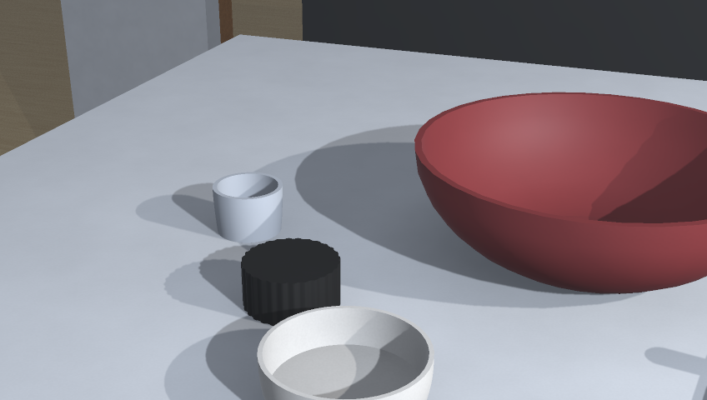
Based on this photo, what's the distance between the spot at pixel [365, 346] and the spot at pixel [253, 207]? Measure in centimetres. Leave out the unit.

10.5

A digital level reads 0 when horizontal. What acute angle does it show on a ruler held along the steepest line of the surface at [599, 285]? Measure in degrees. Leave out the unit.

44

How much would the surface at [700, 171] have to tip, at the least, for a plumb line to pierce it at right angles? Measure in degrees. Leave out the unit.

55

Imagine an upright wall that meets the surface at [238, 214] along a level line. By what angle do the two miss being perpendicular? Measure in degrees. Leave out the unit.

87

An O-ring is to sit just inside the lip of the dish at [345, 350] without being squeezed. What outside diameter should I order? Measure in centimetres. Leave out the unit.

5.5

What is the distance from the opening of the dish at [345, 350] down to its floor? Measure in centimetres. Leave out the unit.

1.4

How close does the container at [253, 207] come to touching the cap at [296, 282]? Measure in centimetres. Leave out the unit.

3.6

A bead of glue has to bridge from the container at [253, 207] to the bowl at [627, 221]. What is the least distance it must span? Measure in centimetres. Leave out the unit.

6.3

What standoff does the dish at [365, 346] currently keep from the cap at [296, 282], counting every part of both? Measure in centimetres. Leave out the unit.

2.0

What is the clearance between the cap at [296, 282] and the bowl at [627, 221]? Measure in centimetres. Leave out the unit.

4.4

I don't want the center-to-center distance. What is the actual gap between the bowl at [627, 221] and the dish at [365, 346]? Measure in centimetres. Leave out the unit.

5.0

